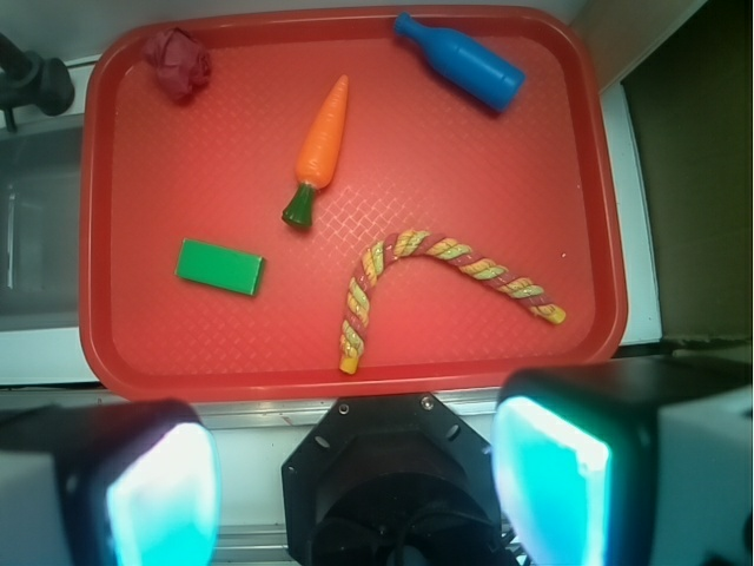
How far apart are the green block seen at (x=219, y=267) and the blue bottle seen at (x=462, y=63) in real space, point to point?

24.1 centimetres.

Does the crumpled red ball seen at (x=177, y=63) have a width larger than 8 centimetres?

No.

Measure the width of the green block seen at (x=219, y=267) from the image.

3.0 centimetres.

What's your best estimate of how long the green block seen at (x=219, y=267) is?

6.4 centimetres.

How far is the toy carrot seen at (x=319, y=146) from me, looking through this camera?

29.1 centimetres.

